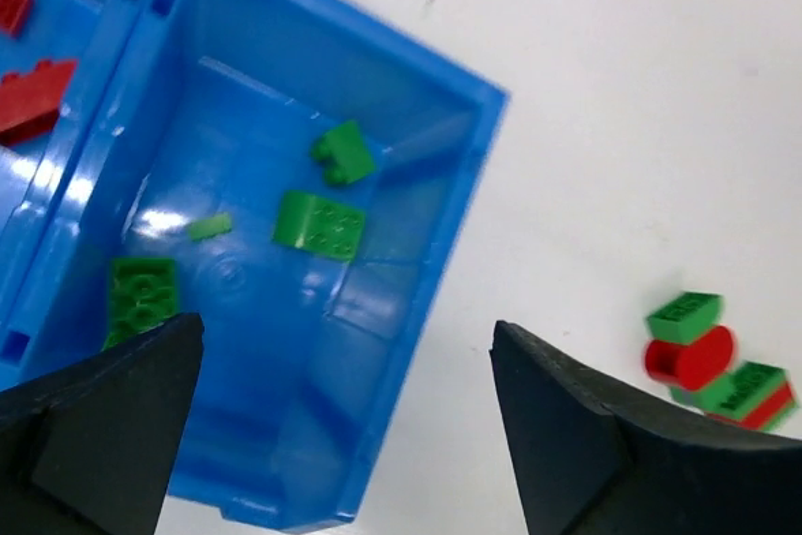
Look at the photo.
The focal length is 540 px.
[INFO] forward gap from the gripper tips along the approach axis to the green brick at <343, 153>: 6.2 inches
[INFO] fingertips to the red cylinder at <688, 367>: 13.9 inches
[INFO] forward reach from the jaw tips to the green block at <318, 225>: 5.3 inches
